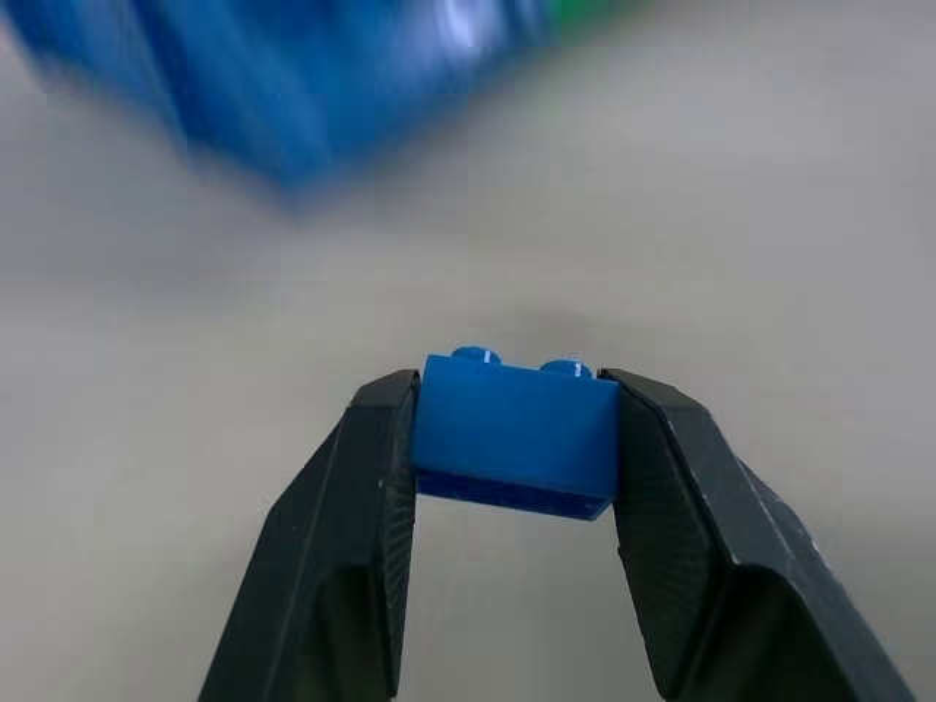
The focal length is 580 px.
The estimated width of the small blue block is 2 cm.
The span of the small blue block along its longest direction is 3 cm.
